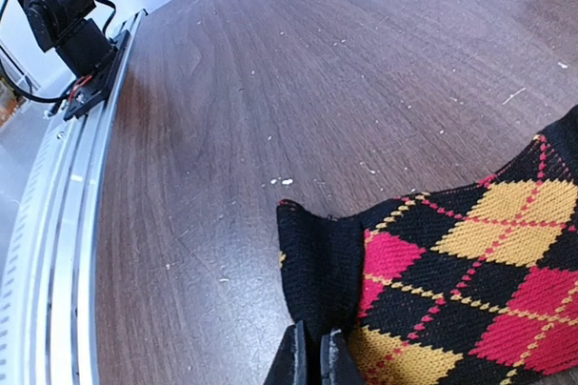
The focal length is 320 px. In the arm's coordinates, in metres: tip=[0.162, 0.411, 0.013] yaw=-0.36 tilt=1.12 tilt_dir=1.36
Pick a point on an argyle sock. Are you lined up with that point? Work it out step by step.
Argyle sock: at (468, 291)
Spot straight below the gripper: (314, 338)
Offset right in the picture ≈ 0.050 m
Offset up in the picture ≈ 0.009 m
Picture right, in the arm's axes = (cos(yaw), sin(yaw)) = (cos(-0.36), sin(-0.36)) = (0.936, -0.352)
Picture up, in the arm's axes = (-sin(yaw), cos(yaw)) = (0.352, 0.936)
Move = offset right × picture right + offset up × picture up = 0.050 × (0.936, -0.352) + 0.009 × (0.352, 0.936) = (0.050, -0.009) m
New position = tip + move = (0.162, 0.411) + (0.050, -0.009) = (0.212, 0.402) m
Length of the move = √(0.050² + (-0.009)²) = 0.051 m
Lined up (within 0.02 m)? 0.051 ≥ 0.02, so no
